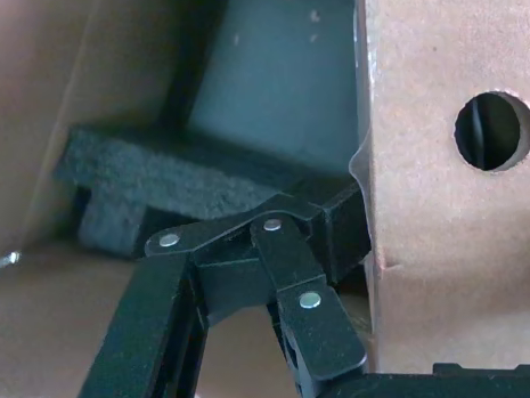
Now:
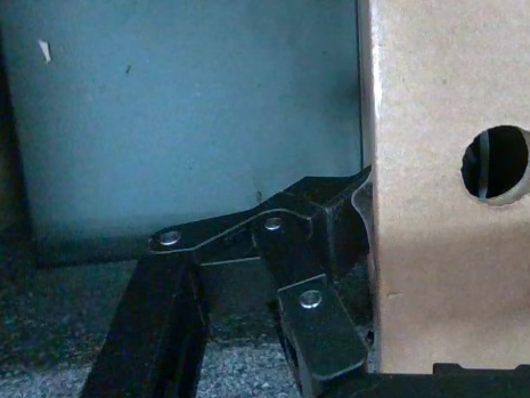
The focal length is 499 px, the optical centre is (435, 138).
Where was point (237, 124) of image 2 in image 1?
[303, 102]
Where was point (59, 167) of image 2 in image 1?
[208, 89]
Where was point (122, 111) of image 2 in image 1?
[251, 73]
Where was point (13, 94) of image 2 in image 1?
[206, 46]
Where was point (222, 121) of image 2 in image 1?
[297, 97]
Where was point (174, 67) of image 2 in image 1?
[286, 62]
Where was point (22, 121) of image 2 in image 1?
[203, 60]
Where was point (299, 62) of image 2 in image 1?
[347, 83]
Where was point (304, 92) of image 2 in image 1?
[344, 99]
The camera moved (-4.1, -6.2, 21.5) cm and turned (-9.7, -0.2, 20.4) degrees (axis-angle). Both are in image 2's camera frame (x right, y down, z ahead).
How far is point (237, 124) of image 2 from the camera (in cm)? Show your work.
Match in image 1: (303, 102)
Lens distortion: small
With the camera's turn undone = (303, 102) rotated by (9.7, 0.2, -20.4) degrees = (283, 67)
Shift in y = 67 - 124 = -57 px
Pixels from centre = 67 - 138 = -71 px
Depth = (focal length * move down - pixels from centre * move ahead) / shift = (499 * (-6.2) - (-71) * 21.5) / (-57) = (-3093.8 - (-1526.5)) / (-57) = -1567.3 / (-57) = 27.5 cm
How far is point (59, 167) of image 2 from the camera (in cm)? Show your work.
Match in image 1: (208, 89)
Lens distortion: small
With the camera's turn undone = (208, 89) rotated by (9.7, 0.2, -20.4) degrees = (188, 88)
Shift in x = 188 - 59 = 129 px
Pixels from centre = 188 - 435 = -247 px
Depth = (focal length * move right - pixels from centre * move ahead) / shift = (499 * (-4.1) - (-247) * 21.5) / 129 = (-2045.9 - (-5310.5)) / 129 = 3264.6 / 129 = 25.3 cm
